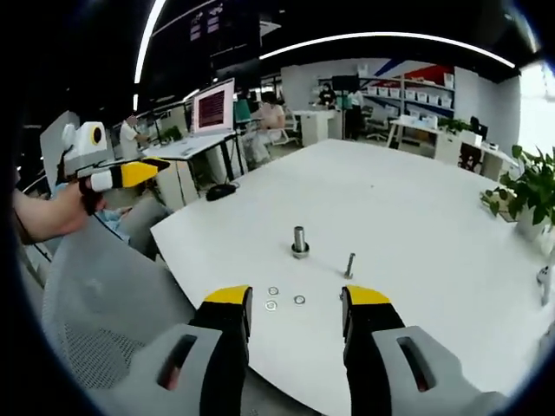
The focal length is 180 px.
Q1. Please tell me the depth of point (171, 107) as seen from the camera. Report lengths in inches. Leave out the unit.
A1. 153.1

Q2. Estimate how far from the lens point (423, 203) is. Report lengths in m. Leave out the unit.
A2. 0.473

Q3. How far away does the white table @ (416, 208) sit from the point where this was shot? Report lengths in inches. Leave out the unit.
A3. 17.9

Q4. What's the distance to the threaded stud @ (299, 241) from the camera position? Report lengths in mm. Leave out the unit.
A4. 338

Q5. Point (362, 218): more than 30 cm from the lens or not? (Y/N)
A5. Y

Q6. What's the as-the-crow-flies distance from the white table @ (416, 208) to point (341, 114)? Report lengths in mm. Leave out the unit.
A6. 3979

